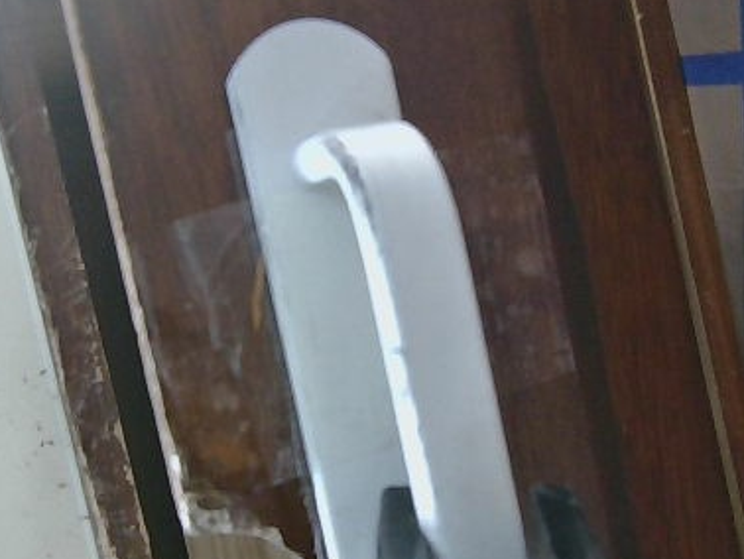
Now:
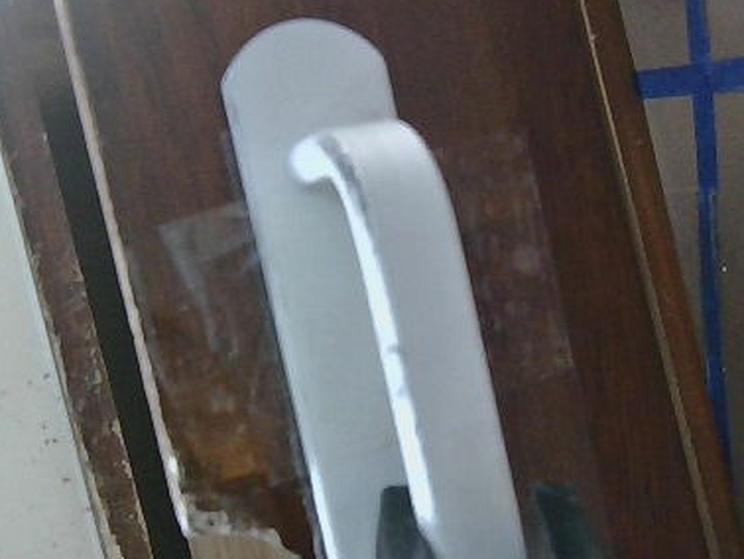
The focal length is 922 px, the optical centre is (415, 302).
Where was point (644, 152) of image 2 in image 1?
[687, 143]
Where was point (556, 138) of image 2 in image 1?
[594, 126]
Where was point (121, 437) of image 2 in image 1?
[122, 441]
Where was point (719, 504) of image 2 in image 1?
out of view
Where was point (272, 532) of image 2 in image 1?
moved
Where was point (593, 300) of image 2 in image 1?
[628, 300]
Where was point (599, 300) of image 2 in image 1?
[635, 300]
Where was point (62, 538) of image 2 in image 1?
[56, 547]
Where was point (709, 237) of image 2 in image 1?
out of view
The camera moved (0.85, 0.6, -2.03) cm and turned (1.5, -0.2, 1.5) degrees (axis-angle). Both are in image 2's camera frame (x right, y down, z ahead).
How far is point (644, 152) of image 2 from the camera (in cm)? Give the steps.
Same point in image 1: (687, 143)
Lens distortion: small
Corrected for the turn = (687, 143) rotated by (-1.5, 0.2, -1.5) degrees = (685, 161)
Parallax in x = 685 - 644 = 41 px
Pixels from centre = 685 - 415 = 270 px
Depth = (focal length * move right - pixels from centre * move ahead) / parallax = (922 * 0.85 - 270 * (-2.03)) / 41 = (783.7 - (-548.1)) / 41 = 1331.8 / 41 = 32.5 cm
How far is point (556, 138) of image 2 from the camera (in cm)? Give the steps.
Same point in image 1: (594, 126)
Lens distortion: small
Corrected for the turn = (594, 126) rotated by (-1.5, 0.2, -1.5) degrees = (592, 146)
Parallax in x = 592 - 556 = 36 px
Pixels from centre = 592 - 415 = 177 px
Depth = (focal length * move right - pixels from centre * move ahead) / parallax = (922 * 0.85 - 177 * (-2.03)) / 36 = (783.7 - (-359.31)) / 36 = 1143.01 / 36 = 31.8 cm
